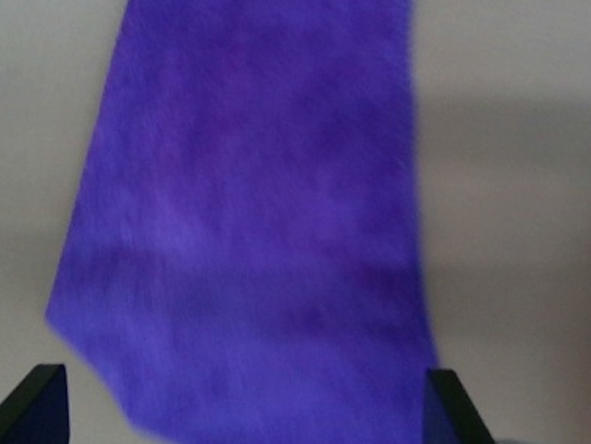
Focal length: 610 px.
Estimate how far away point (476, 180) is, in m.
0.27
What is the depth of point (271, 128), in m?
0.26
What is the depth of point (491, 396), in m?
0.30
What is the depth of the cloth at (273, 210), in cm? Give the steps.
Physical size ≈ 15.9 cm
Endpoints: (69, 225), (417, 200)
Size in the image = √((417 − 69)² + (225 − 200)²) = 349 px
Distance = focal length × physical size ÷ size in the image = 610 × 15.9 ÷ 349 = 27.8 cm
